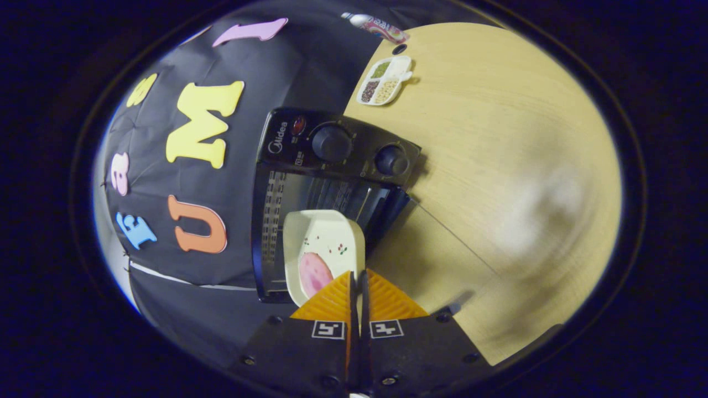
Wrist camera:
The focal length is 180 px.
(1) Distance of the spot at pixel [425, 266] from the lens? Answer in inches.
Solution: 8.2
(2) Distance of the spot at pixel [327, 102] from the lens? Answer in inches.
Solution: 20.1
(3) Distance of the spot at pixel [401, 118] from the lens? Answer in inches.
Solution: 10.4
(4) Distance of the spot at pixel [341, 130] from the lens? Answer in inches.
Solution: 5.5
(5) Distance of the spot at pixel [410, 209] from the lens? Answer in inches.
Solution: 9.5
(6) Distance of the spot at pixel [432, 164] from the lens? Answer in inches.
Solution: 8.4
